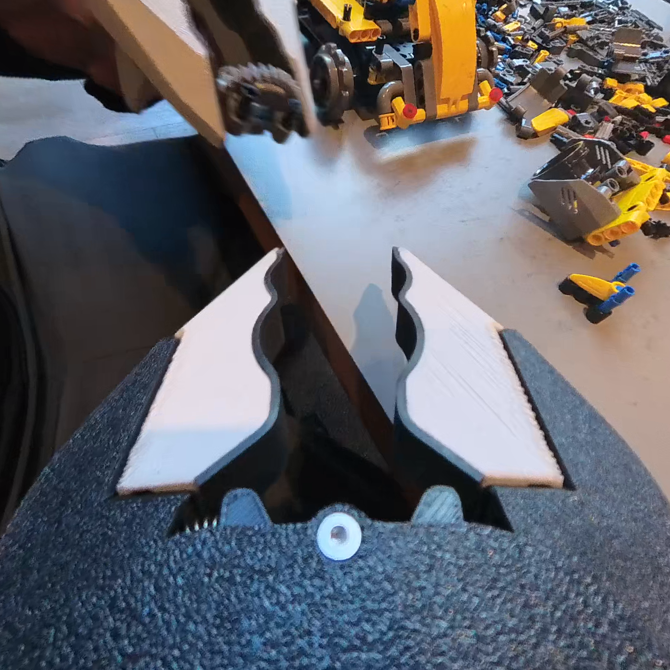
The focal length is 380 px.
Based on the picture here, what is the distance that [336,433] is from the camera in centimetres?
16.0

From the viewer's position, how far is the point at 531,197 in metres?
0.217

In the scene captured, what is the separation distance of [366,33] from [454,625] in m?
0.279

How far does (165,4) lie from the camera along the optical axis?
10.8cm

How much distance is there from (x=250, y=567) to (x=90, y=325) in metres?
0.246

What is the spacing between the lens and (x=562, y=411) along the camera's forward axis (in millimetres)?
76

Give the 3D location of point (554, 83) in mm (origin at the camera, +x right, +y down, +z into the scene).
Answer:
(156, -179, 246)

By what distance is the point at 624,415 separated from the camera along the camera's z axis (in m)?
0.160

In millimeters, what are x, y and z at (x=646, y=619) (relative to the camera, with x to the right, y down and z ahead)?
(39, 35, 51)

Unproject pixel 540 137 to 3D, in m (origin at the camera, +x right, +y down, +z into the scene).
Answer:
(0.143, -0.139, 0.247)

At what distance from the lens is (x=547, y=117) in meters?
0.244

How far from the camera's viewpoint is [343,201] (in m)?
0.198

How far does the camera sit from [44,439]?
212mm

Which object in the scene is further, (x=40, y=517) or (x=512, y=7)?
(x=512, y=7)

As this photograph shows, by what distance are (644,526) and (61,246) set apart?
0.331 meters

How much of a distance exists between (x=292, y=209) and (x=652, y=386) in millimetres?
184

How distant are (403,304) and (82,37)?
215 millimetres

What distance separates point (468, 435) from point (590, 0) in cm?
50.6

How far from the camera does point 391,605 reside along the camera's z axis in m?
0.049
